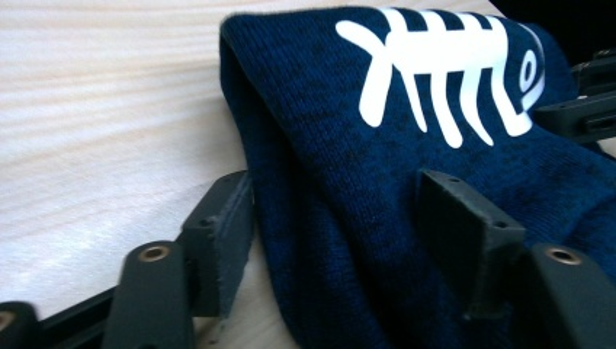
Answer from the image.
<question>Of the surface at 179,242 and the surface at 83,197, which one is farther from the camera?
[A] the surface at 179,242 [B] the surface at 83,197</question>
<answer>B</answer>
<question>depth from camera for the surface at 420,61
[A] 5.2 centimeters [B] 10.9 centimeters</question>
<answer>B</answer>
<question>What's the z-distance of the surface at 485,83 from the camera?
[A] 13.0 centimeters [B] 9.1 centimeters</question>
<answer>A</answer>
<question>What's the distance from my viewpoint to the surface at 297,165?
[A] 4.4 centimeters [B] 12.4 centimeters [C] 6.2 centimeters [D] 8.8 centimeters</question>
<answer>D</answer>
